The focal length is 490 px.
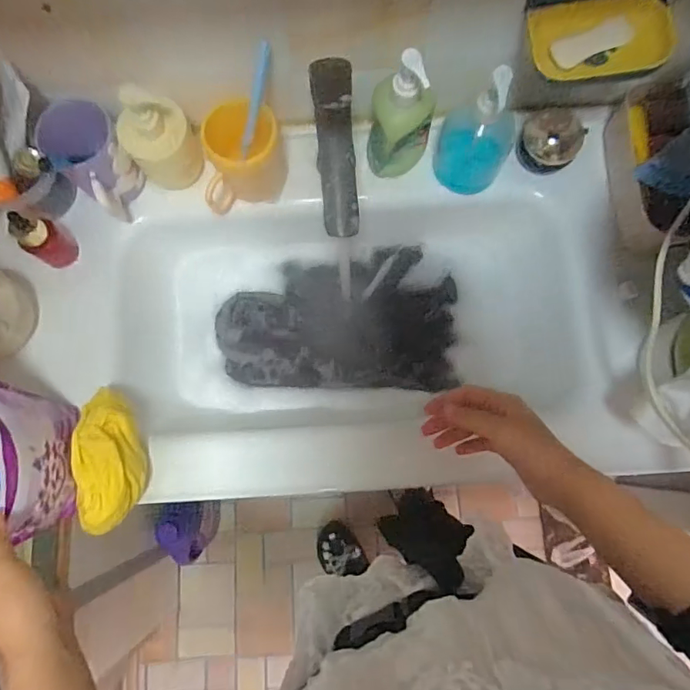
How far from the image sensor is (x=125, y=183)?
2.077 ft

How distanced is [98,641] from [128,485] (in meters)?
0.641

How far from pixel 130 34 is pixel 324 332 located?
0.411m

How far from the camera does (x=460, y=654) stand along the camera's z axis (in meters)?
0.251

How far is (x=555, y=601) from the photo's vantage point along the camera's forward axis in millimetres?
307

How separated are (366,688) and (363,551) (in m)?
1.031

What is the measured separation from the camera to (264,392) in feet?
2.226

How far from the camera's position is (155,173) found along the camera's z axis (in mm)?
617

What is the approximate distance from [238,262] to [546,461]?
1.668 ft

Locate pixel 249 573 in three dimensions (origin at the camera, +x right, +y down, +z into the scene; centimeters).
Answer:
(-26.5, 63.6, 137.5)

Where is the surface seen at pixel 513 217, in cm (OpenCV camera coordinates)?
(24.0, -18.2, 70.3)

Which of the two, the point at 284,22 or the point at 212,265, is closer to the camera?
the point at 284,22

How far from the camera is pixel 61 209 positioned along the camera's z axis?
624mm

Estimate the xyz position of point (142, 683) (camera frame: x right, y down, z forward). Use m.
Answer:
(-0.528, 0.881, 1.284)

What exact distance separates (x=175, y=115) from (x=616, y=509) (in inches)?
23.38

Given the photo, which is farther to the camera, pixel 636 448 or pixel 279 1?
pixel 636 448

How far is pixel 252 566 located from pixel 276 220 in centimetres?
104.5

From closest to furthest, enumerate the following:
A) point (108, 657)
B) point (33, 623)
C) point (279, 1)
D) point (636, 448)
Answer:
point (33, 623) < point (279, 1) < point (636, 448) < point (108, 657)

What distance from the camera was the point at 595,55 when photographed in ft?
1.670

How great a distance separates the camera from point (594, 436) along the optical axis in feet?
2.010

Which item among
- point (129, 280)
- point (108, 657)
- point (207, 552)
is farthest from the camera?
point (207, 552)

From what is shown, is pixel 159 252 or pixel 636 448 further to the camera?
pixel 159 252

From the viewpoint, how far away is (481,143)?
59.9 centimetres
